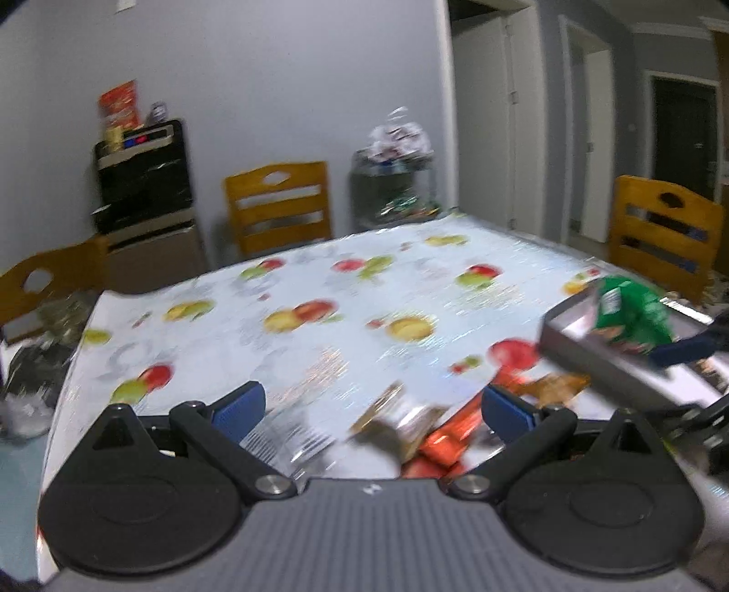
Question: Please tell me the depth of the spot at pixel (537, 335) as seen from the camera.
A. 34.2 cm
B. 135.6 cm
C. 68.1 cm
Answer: A.

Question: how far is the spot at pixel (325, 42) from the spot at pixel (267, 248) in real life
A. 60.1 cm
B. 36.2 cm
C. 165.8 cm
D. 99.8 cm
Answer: D.

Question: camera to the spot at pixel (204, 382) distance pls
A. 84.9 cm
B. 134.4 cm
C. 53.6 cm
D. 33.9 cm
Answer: D.

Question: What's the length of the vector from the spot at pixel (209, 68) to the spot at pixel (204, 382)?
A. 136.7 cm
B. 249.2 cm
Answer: A.

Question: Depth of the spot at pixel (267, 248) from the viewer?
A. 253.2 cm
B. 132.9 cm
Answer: B.

